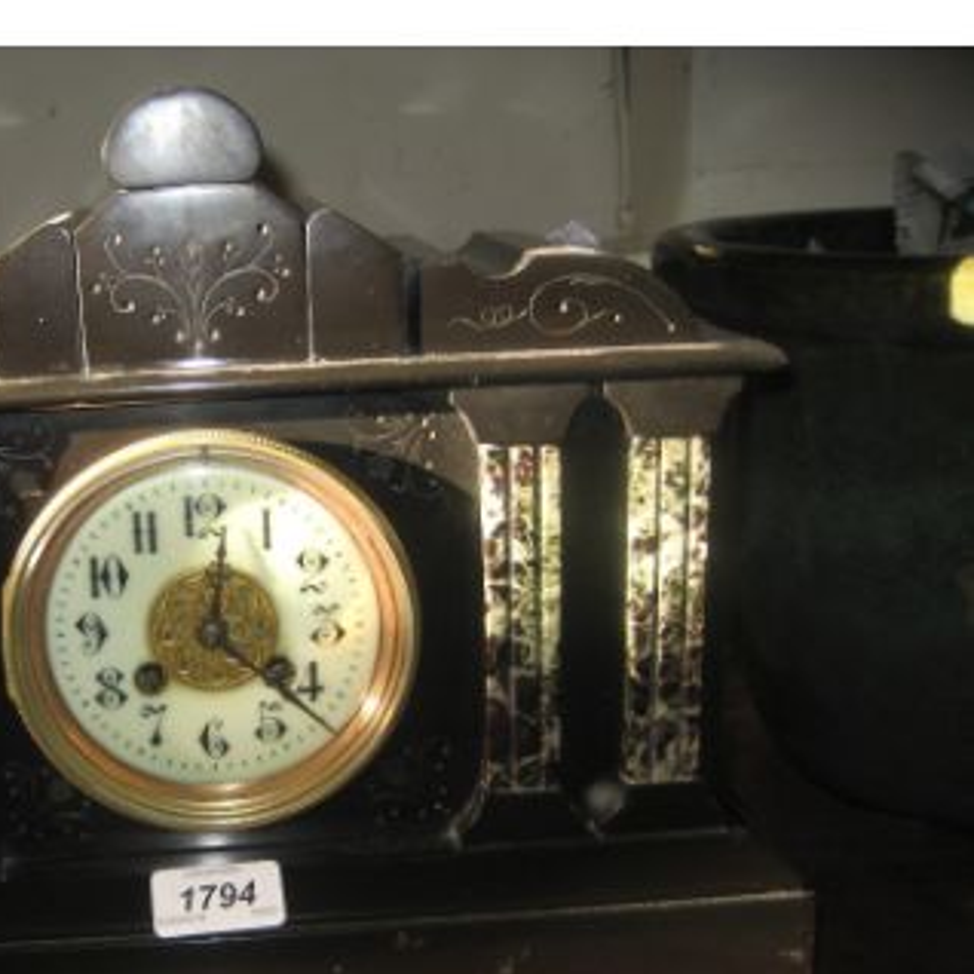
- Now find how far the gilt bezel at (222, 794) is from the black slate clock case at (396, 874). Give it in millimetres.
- Approximately 66 mm.
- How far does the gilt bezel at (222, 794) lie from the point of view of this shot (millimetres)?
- Approximately 756 mm.
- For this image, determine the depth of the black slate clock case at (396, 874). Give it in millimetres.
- Approximately 747 mm.
